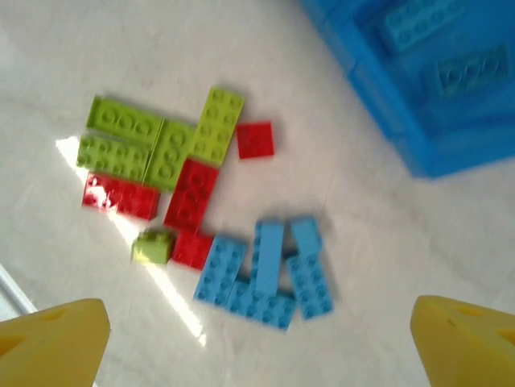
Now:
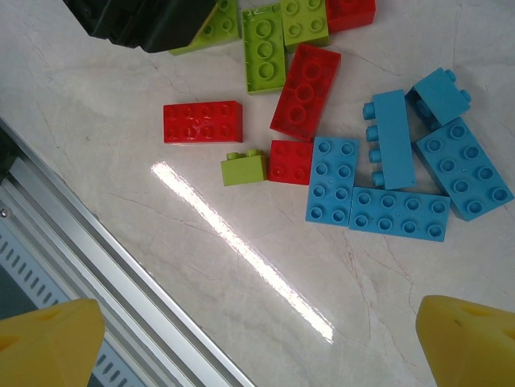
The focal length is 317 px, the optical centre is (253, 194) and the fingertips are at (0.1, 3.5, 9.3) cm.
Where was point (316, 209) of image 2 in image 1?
[203, 292]
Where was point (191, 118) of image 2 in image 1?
[113, 192]
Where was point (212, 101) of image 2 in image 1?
[135, 183]
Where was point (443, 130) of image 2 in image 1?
[303, 258]
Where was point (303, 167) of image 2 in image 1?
[200, 257]
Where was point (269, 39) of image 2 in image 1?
[178, 147]
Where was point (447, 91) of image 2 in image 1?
[310, 234]
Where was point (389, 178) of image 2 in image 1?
[260, 285]
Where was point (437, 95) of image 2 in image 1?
[304, 235]
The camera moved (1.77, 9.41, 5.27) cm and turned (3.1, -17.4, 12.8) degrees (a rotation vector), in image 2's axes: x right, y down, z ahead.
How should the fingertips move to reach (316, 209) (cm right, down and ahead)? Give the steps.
In image 1: (203, 292)
Lens distortion: small
With the camera's turn undone = (203, 292) rotated by (-3.1, 17.4, -12.8) degrees = (325, 310)
Parallax in y = 310 − 209 = 101 px
Pixels from centre = 310 − 194 = 116 px
Depth = (focal length × move down − pixels from centre × move ahead) / parallax = (317 × 9.41 − 116 × 5.27) / 101 = (2982.97 − 611.32) / 101 = 2371.65 / 101 = 23.5 cm
Right of the camera = (x − centre x) × depth / focal length = (316 − 253) × 23.5 / 317 = 4.7 cm
Down from the camera = (y − centre y) × depth / focal length = (209 − 194) × 23.5 / 317 = 1.1 cm
From the fingertips = (right, down, depth) − fingertips = (4.7, 1.1, 23.5) − (0.1, 3.5, 9.3) = (4.6, -2.4, 14.2) cm
Between the fingers? no
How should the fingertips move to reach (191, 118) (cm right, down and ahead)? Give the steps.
In image 1: (113, 192)
Lens distortion: small
With the camera's turn undone = (113, 192) rotated by (-3.1, 17.4, -12.8) degrees = (221, 227)
Parallax in y = 227 − 118 = 109 px
Pixels from centre = 227 − 194 = 33 px
Depth = (focal length × move down − pixels from centre × move ahead) / parallax = (317 × 9.41 − 33 × 5.27) / 109 = (2982.97 − 173.91) / 109 = 2809.06 / 109 = 25.8 cm
Right of the camera = (x − centre x) × depth / focal length = (191 − 253) × 25.8 / 317 = -5.0 cm
Down from the camera = (y − centre y) × depth / focal length = (118 − 194) × 25.8 / 317 = -6.2 cm
From the fingertips = (right, down, depth) − fingertips = (-5.0, -6.2, 25.8) − (0.1, 3.5, 9.3) = (-5.1, -9.7, 16.5) cm
Between the fingers? no
